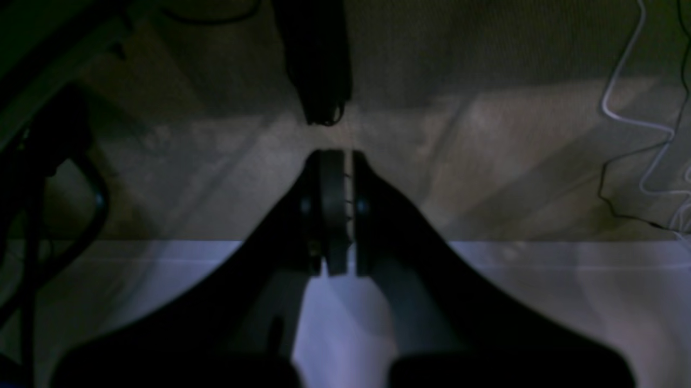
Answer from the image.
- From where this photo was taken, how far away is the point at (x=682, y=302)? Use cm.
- about 87.0 cm
